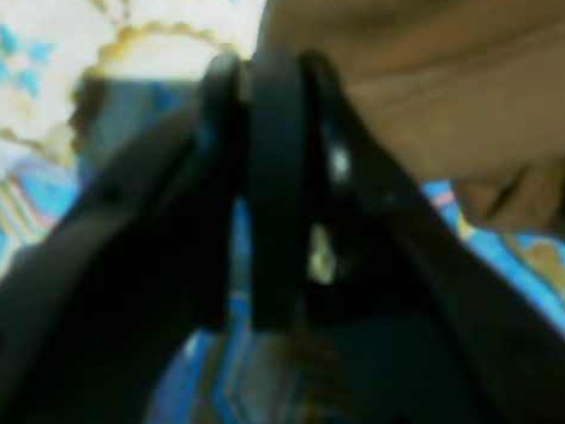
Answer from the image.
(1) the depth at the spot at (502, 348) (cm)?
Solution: 6.5 cm
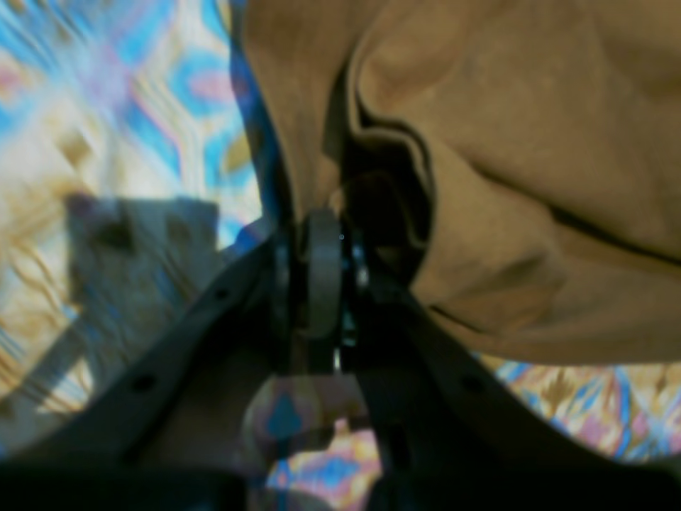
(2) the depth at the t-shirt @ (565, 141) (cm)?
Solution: 13.1 cm
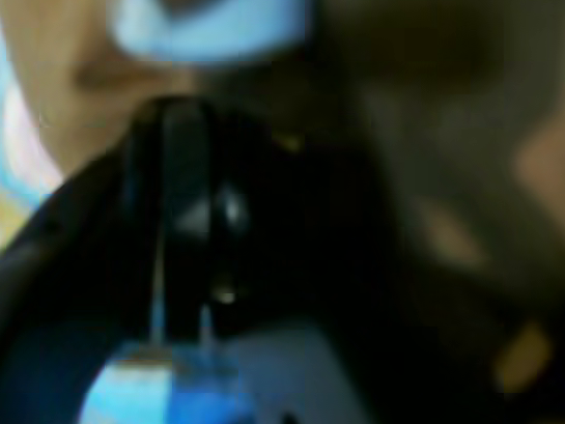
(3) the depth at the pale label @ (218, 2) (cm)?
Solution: 11.1 cm
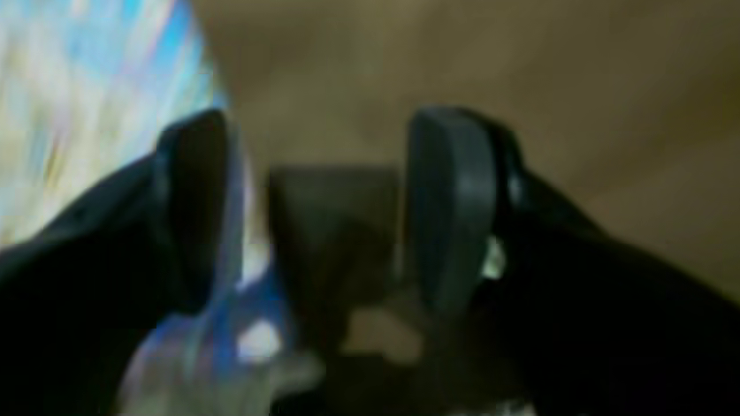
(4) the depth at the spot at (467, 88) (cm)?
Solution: 14.1 cm
